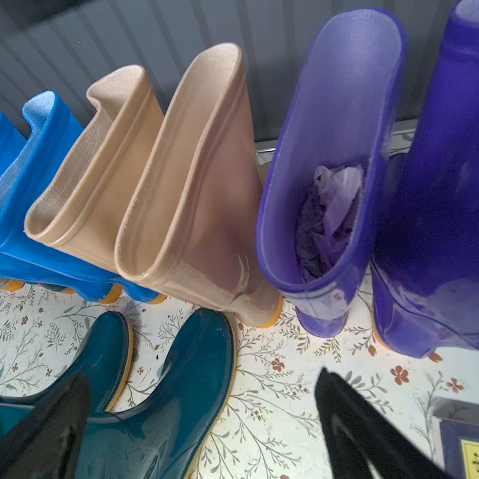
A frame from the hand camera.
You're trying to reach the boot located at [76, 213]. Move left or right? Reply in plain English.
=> Left!
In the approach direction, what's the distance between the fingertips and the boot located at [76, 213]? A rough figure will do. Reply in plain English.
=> 109 mm forward.
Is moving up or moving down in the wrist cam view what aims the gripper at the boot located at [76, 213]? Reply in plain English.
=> The answer is up.
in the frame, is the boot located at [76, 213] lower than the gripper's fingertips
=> No.
